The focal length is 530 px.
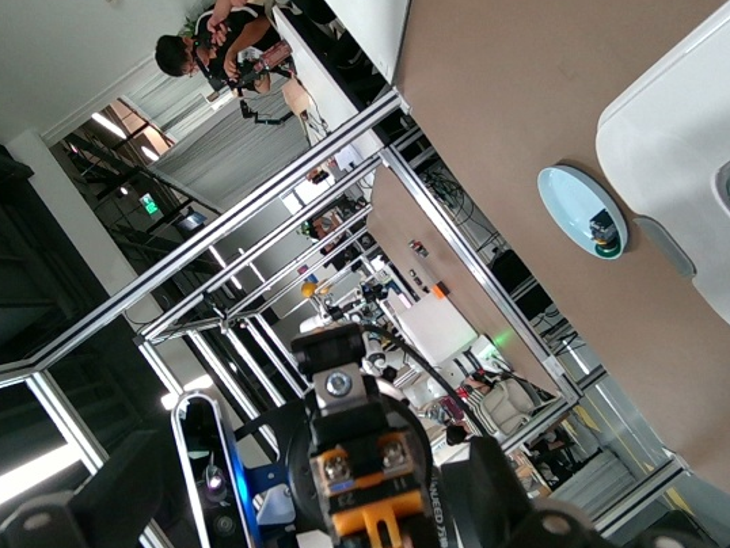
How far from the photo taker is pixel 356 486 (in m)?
0.234

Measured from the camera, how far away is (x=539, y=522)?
0.353 ft

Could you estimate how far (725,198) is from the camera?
341 mm

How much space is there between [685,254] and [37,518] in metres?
0.453

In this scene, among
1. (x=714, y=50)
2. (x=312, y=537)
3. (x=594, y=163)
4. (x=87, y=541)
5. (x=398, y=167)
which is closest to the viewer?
(x=87, y=541)

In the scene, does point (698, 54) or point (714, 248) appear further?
point (714, 248)

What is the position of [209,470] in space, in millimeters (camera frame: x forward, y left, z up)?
(305, 90, -113)

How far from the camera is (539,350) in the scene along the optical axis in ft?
6.460

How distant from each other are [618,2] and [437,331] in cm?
244.6

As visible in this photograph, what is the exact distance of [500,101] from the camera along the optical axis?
0.870m

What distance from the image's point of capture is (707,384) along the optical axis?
90.7cm

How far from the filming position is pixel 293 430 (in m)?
0.315

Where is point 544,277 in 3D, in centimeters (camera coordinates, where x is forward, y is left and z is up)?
(126.5, -42.9, -0.7)

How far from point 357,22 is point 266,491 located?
1144 millimetres

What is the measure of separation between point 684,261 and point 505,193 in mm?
725

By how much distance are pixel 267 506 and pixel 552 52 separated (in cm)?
61.8

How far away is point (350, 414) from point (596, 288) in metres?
0.917

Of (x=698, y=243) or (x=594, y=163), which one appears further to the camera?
(x=594, y=163)

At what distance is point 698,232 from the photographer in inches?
15.26

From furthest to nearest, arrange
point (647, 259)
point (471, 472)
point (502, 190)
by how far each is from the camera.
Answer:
point (502, 190) > point (647, 259) > point (471, 472)

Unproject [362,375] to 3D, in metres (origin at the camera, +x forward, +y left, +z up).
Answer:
(0.277, 0.001, -0.053)

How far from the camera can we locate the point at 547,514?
109mm

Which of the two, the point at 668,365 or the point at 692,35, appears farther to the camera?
the point at 668,365
